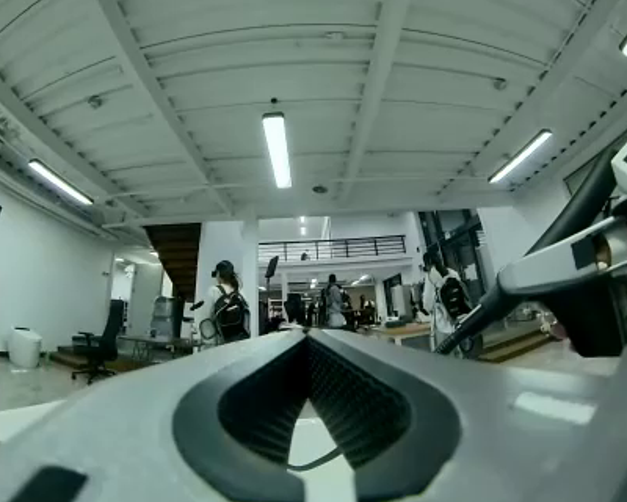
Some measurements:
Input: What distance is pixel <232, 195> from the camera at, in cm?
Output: Close to 363.6 centimetres.
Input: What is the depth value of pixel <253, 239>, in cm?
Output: It's about 376.2 centimetres away.
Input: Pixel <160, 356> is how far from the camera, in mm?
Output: It's roughly 3486 millimetres from the lens.
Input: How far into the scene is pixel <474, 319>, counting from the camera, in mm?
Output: The depth is 193 millimetres.
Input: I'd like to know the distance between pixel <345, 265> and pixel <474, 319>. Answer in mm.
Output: 6539 millimetres or so.
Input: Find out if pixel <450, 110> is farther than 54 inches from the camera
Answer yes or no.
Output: Yes
